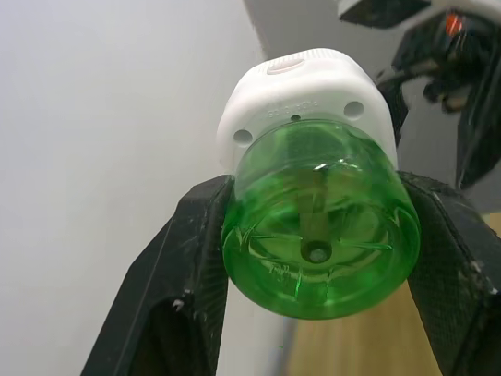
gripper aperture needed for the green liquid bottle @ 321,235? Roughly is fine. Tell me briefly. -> Something like 4 cm.
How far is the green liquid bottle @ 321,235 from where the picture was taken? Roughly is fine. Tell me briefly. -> About 8 cm.
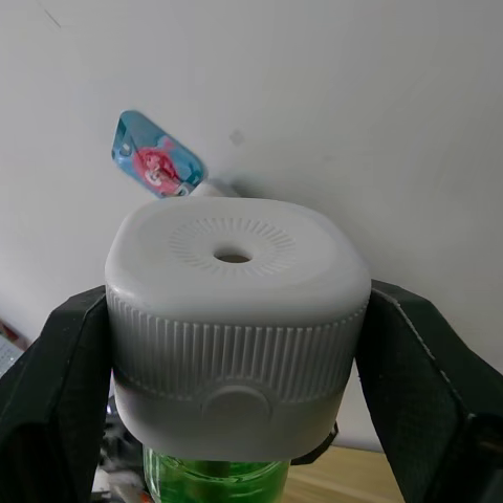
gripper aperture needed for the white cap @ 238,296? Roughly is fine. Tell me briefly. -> Something like 5 cm.
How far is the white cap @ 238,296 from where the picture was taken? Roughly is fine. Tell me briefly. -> About 7 cm.
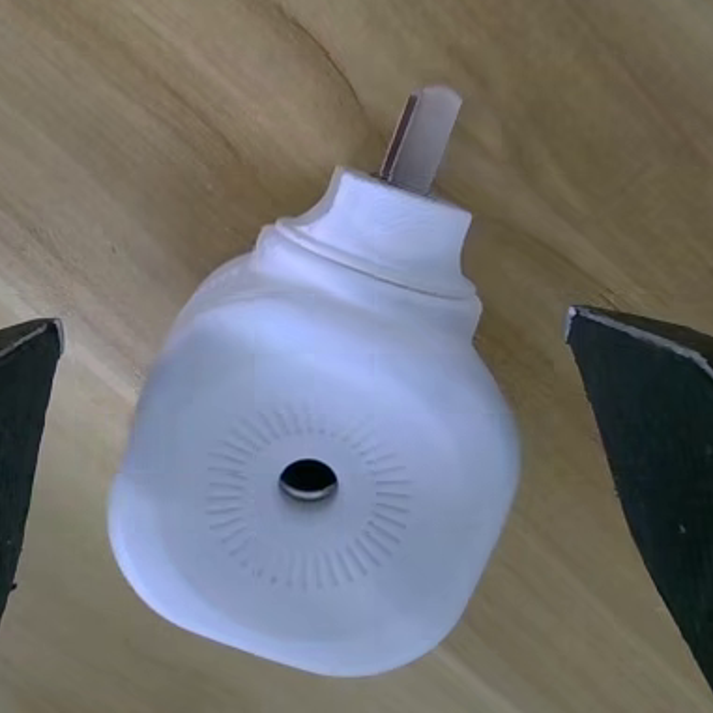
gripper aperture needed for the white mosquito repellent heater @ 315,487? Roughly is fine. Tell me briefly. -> Something like 4 cm.
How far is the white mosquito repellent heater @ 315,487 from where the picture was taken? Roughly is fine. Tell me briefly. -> About 9 cm.
